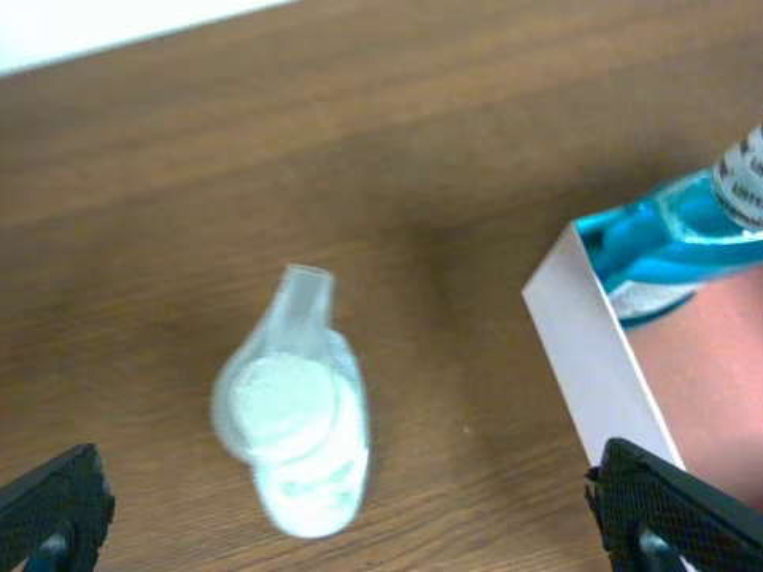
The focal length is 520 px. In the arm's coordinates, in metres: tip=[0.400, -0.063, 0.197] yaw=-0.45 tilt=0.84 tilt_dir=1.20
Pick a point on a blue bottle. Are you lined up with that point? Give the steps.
Blue bottle: pixel (727, 216)
Where the gripper would land if lowered vertically: (384, 486)
Gap right in the image ≈ 0.123 m
Gap up in the image ≈ 0.084 m
Image right, in the arm's axes = (cos(yaw), sin(yaw)) = (cos(-0.45), sin(-0.45)) = (0.900, -0.435)
Image up, in the arm's axes = (-sin(yaw), cos(yaw)) = (0.435, 0.900)
Move = gap right * image right + gap up * image up = 0.123 * (0.900, -0.435) + 0.084 * (0.435, 0.900) = (0.147, 0.022) m
Target = tip + move = (0.400, -0.063) + (0.147, 0.022) = (0.547, -0.041) m
Distance to move = sqrt(0.147^2 + 0.022^2) = 0.149 m
Lined up (within 0.02 m)? 0.149 >= 0.02, so no
